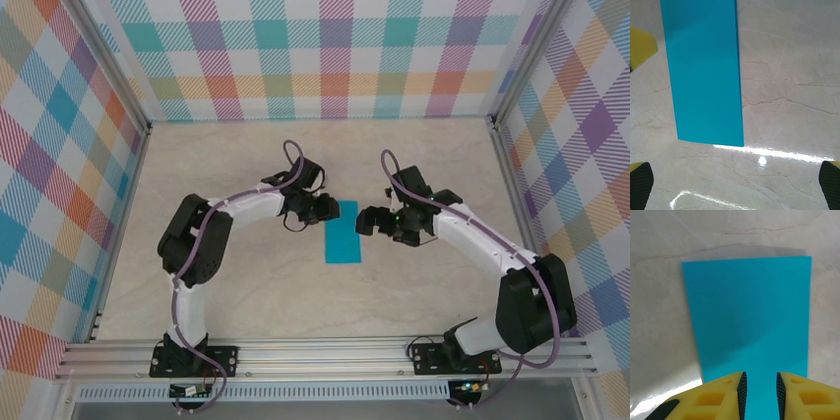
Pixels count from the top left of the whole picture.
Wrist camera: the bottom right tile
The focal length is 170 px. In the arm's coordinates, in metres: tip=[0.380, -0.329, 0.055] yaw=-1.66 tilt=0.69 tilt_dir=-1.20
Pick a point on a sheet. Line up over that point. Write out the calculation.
Sheet: at (750, 315)
Spot straight below the gripper: (734, 361)
Gap right in the picture ≈ 0.012 m
Gap up in the picture ≈ 0.030 m
Picture right, in the arm's axes = (cos(yaw), sin(yaw)) = (cos(-1.66), sin(-1.66)) = (-0.089, -0.996)
Picture up, in the arm's axes = (-sin(yaw), cos(yaw)) = (0.996, -0.089)
Move = gap right × picture right + gap up × picture up = 0.012 × (-0.089, -0.996) + 0.030 × (0.996, -0.089) = (0.029, -0.015) m
Goal = tip + move = (0.380, -0.329) + (0.029, -0.015) = (0.409, -0.344) m
Length of the move = √(0.029² + (-0.015)²) = 0.033 m
Lined up to begin with (within 0.02 m)? 0.033 ≥ 0.02, so no
